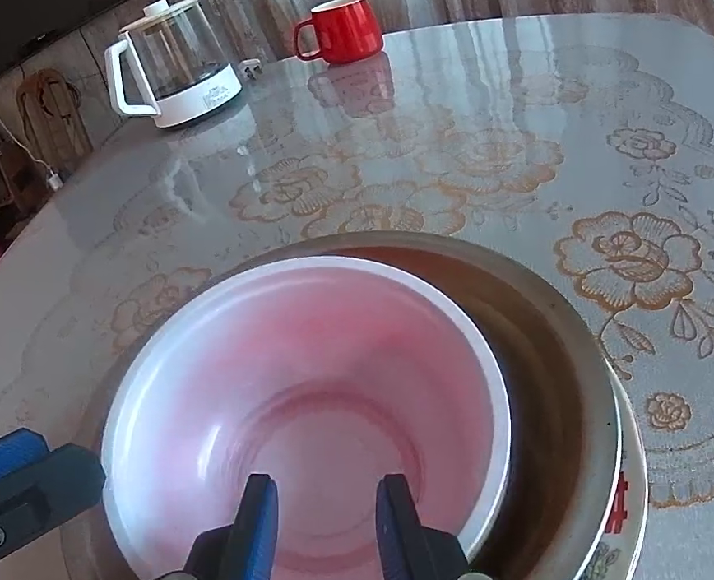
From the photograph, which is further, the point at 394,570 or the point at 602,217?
the point at 602,217

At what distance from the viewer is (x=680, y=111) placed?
37.5cm

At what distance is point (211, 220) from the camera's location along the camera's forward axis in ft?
1.342

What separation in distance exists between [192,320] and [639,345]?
0.196 m

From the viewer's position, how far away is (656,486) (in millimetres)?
161

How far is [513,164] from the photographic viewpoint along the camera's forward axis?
357 millimetres

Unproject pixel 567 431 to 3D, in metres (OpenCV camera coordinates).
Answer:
(0.056, 0.036, 0.122)

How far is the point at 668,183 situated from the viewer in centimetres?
29.9

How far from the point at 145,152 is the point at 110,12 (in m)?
1.657

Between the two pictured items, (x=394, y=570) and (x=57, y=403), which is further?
(x=57, y=403)

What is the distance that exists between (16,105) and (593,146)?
8.442ft

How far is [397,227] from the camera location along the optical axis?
1.084 feet

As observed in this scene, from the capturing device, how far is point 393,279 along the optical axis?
0.517 feet

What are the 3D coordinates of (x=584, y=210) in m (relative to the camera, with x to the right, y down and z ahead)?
(0.144, -0.054, 0.297)

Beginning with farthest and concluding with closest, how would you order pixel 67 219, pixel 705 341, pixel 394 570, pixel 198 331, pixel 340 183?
pixel 67 219 > pixel 340 183 > pixel 705 341 > pixel 198 331 > pixel 394 570

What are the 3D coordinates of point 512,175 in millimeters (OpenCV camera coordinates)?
(112, -84, 346)

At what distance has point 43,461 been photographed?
11.3 centimetres

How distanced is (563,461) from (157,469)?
12.2 cm

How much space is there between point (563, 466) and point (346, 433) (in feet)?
0.281

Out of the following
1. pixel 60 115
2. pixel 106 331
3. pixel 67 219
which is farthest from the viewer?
pixel 60 115

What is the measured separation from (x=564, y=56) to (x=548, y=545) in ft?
1.886

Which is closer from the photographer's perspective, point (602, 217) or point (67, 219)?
point (602, 217)

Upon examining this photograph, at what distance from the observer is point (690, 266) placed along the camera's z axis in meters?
0.240
